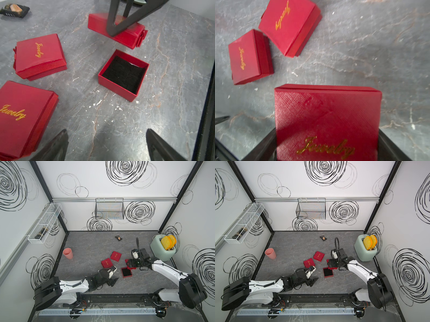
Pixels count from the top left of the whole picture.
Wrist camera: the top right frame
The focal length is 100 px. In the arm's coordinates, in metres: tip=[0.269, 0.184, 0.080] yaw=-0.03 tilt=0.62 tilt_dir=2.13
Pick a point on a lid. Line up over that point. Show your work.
Lid: at (327, 113)
Going straight down, the gripper lands at: (325, 131)
Gap right in the picture ≈ 0.008 m
Gap up in the picture ≈ 0.022 m
Picture right, in the arm's axes = (cos(yaw), sin(yaw)) = (cos(-0.03), sin(-0.03)) = (1.000, -0.030)
Picture up, in the arm's axes = (-sin(yaw), cos(yaw)) = (0.030, 1.000)
Move = gap right × picture right + gap up × picture up = 0.008 × (1.000, -0.030) + 0.022 × (0.030, 1.000) = (0.009, 0.022) m
New position = tip + move = (0.269, 0.184) + (0.009, 0.022) = (0.278, 0.206) m
Length of the move = √(0.009² + 0.022²) = 0.024 m
Lined up before the move (within 0.02 m)? 0.024 ≥ 0.02, so no
